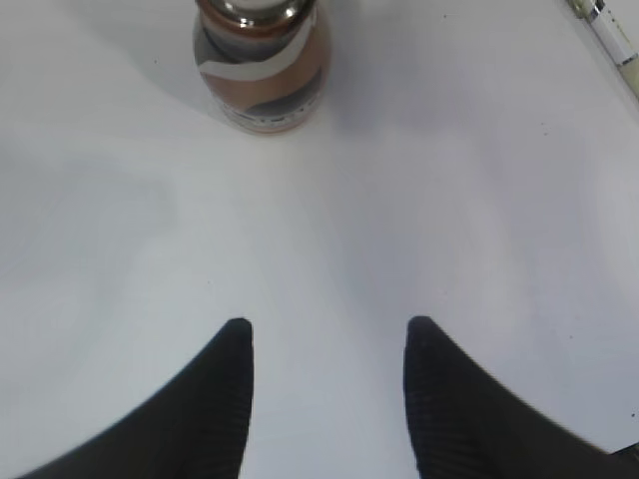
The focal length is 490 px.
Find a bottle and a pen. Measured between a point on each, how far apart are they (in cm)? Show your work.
Bottle: at (263, 50), depth ≈ 16.7 cm
Pen: at (611, 44), depth ≈ 29.2 cm
Gap in the image plane ≈ 19.6 cm
Depth gap = 29.2 − 16.7 = 12.5 cm
Straight-line distance = √(gap in the image plane² + depth gap²) = √(19.6² + 12.5²) = 23.2 cm
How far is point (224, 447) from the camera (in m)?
0.091
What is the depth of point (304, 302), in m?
0.289
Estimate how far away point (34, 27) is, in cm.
27.5
